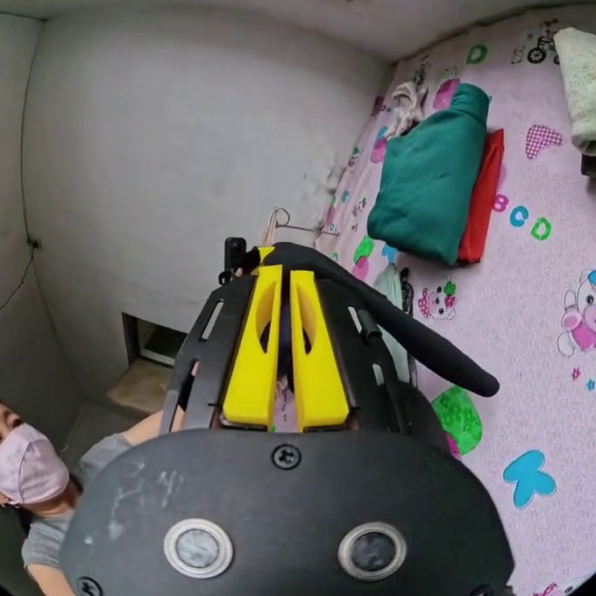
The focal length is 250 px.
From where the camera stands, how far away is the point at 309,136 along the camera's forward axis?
1.399 m

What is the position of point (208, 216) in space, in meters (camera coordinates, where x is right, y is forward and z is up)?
(-0.688, 1.723, 0.612)

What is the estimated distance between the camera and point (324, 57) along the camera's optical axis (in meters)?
1.071

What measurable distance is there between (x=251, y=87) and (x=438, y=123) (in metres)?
1.342

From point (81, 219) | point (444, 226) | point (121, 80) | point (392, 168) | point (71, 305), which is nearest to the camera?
point (444, 226)

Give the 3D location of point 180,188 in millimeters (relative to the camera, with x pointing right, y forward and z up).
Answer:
(-884, 1580, 800)

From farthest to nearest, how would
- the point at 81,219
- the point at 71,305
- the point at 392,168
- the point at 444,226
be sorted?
the point at 71,305 → the point at 81,219 → the point at 392,168 → the point at 444,226

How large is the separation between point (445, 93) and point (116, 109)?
2.091 m

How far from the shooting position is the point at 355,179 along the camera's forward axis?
1.375 metres

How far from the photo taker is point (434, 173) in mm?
477

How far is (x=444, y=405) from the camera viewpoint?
49.4cm

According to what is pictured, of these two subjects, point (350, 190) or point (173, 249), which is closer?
point (350, 190)

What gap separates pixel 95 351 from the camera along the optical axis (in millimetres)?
2819

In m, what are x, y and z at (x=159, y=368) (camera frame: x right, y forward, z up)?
(-1.798, 2.902, -0.976)

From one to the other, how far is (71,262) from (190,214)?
1667 millimetres

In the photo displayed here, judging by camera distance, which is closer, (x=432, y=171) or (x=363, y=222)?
(x=432, y=171)

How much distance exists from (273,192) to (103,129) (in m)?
1.475

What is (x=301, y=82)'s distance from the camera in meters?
1.180

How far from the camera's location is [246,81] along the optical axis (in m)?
1.159

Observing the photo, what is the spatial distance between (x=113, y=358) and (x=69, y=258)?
1618 mm

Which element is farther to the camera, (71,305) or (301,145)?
(71,305)

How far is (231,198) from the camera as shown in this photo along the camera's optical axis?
5.402 ft

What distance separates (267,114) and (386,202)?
4.024 ft
